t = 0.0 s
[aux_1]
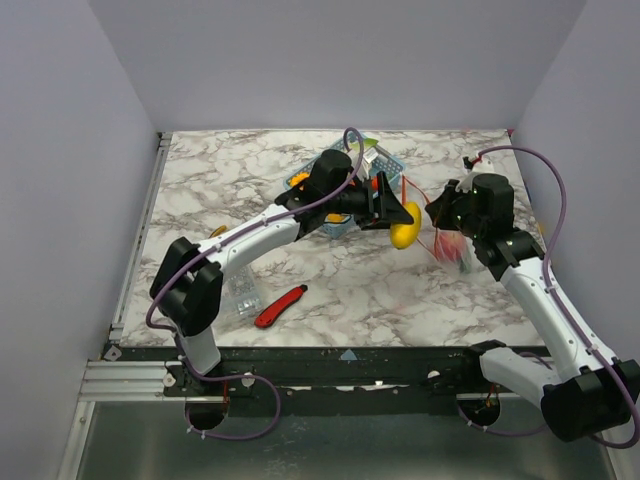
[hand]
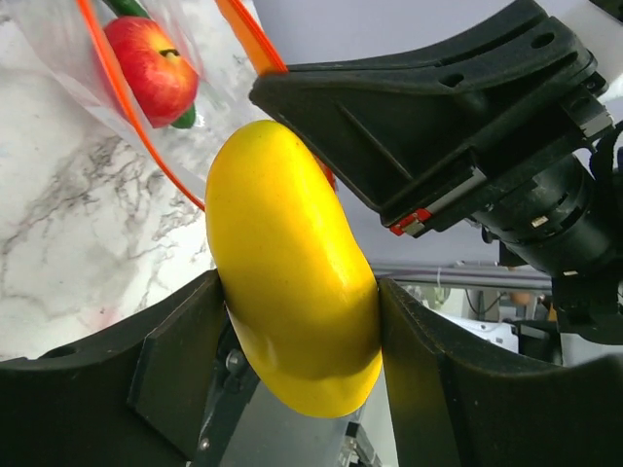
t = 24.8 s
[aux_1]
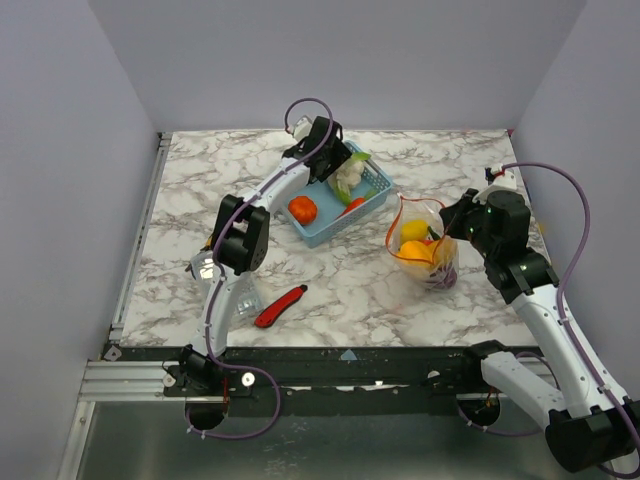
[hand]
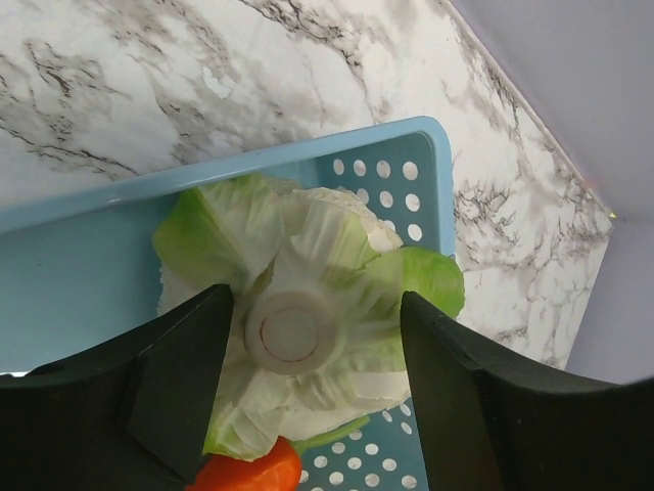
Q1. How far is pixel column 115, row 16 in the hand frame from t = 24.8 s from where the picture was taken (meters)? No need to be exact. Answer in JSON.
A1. {"answer_m": 0.16}

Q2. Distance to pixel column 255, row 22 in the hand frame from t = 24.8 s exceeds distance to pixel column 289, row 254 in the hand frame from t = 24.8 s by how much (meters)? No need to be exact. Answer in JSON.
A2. {"answer_m": 0.05}

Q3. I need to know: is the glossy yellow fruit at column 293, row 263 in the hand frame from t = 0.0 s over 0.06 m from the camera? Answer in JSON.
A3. {"answer": true}

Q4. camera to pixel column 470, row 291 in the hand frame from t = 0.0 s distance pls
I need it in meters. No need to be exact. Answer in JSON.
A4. {"answer_m": 0.84}

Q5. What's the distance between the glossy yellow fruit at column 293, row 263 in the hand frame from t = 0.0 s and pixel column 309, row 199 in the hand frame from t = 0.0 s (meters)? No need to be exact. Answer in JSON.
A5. {"answer_m": 0.02}

